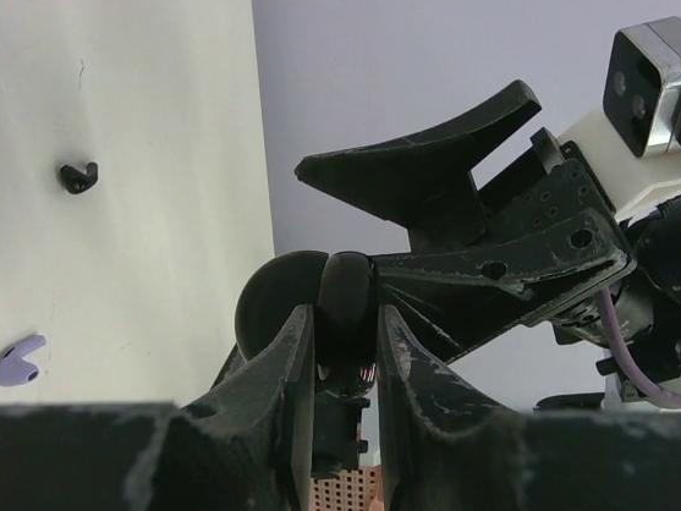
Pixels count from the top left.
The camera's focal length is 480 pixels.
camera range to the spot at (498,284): 7.1 in.
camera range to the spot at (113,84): 12.2 in.
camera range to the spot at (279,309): 6.8 in.
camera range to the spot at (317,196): 29.5 in.
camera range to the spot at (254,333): 6.7 in.
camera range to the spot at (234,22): 20.7 in.
